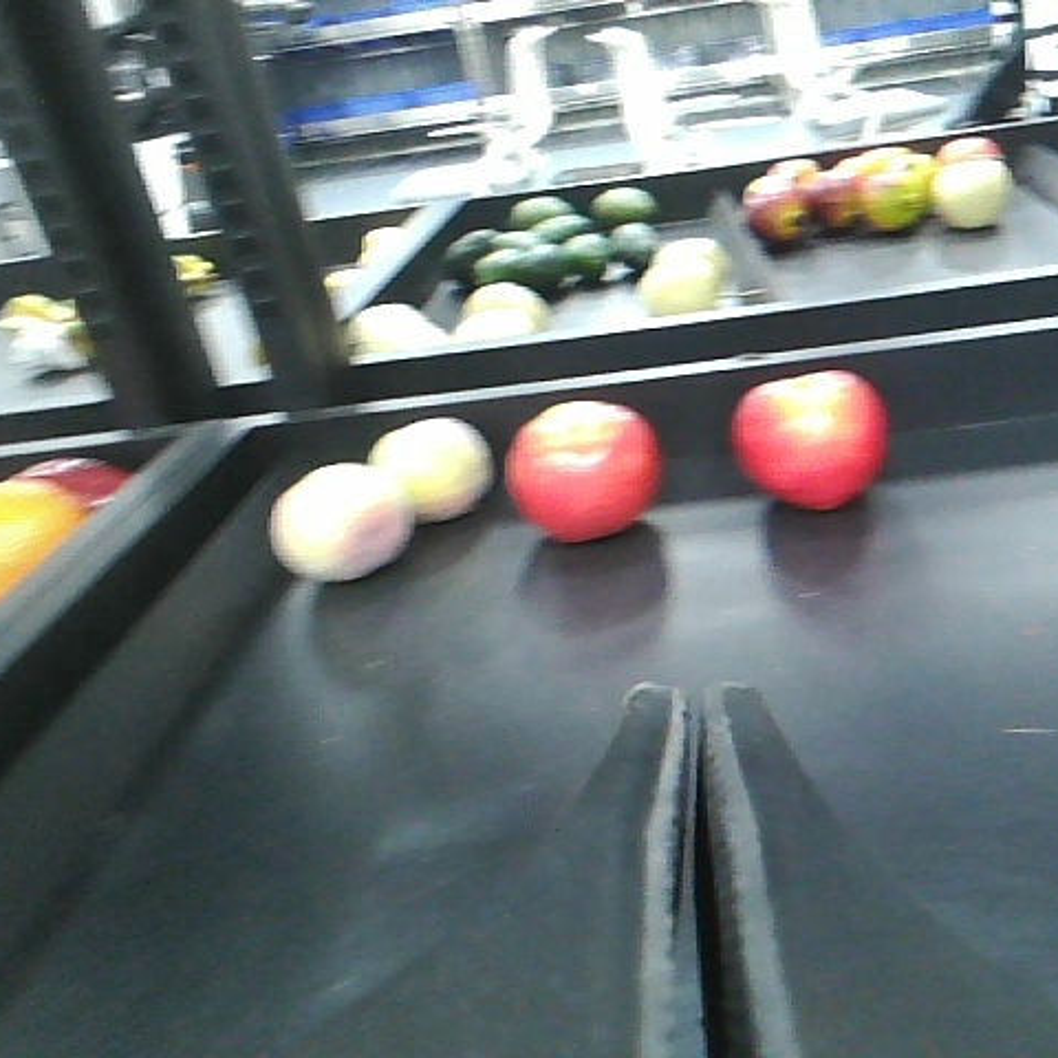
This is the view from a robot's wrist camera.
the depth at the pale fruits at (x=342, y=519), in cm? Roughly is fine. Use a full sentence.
The camera is separated from the pale fruits at (x=342, y=519) by 71 centimetres.
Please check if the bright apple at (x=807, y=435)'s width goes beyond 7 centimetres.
Yes.
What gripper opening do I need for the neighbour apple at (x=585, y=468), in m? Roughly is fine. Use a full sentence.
The neighbour apple at (x=585, y=468) is roughly 0.11 metres across.
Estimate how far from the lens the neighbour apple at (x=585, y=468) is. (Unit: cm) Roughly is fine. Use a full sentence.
In camera coordinates, the neighbour apple at (x=585, y=468) has a depth of 71 centimetres.
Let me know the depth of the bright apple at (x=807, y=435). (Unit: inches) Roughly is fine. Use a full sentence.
The bright apple at (x=807, y=435) has a depth from the camera of 28 inches.
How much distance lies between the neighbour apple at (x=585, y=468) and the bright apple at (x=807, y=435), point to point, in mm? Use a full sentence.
From the neighbour apple at (x=585, y=468) to the bright apple at (x=807, y=435) it is 146 millimetres.
